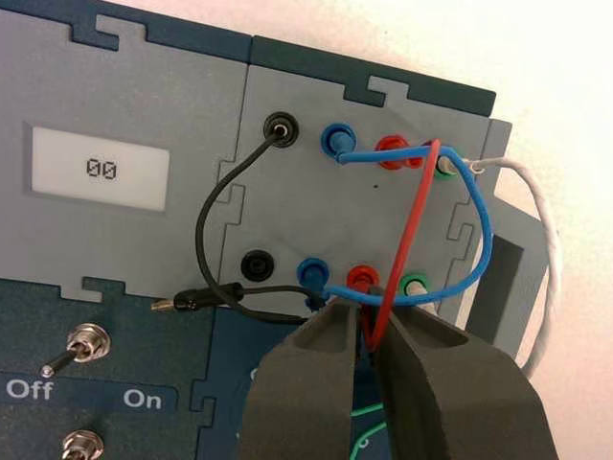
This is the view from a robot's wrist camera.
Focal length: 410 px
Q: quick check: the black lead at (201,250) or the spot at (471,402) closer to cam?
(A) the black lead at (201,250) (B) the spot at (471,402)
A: (B) the spot at (471,402)
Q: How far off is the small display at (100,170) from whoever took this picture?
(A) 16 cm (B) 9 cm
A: (A) 16 cm
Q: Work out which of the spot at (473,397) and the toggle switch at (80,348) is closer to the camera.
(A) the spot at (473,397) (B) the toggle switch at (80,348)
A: (A) the spot at (473,397)
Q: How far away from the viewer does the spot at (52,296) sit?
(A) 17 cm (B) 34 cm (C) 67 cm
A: (A) 17 cm
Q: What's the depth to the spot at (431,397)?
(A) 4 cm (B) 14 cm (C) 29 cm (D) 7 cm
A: (D) 7 cm
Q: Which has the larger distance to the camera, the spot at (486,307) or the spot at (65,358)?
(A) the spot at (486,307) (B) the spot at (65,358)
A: (A) the spot at (486,307)
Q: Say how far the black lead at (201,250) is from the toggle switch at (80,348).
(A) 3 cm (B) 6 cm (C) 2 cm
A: (B) 6 cm
